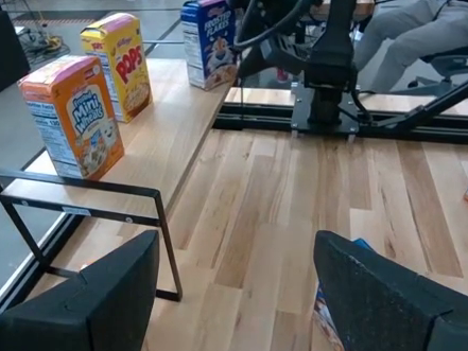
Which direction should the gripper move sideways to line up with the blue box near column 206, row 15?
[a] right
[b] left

b

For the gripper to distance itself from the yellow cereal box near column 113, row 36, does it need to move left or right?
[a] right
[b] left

a

